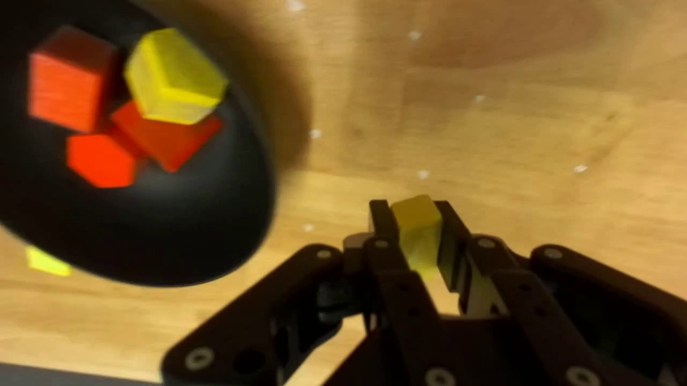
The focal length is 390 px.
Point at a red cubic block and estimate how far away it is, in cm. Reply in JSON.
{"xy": [72, 62], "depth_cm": 18.9}
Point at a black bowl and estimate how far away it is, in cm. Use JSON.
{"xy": [168, 231], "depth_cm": 25.8}
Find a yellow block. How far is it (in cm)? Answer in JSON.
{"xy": [177, 83], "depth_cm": 17.9}
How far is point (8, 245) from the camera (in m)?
0.323
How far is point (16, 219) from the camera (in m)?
0.222
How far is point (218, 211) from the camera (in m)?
0.255
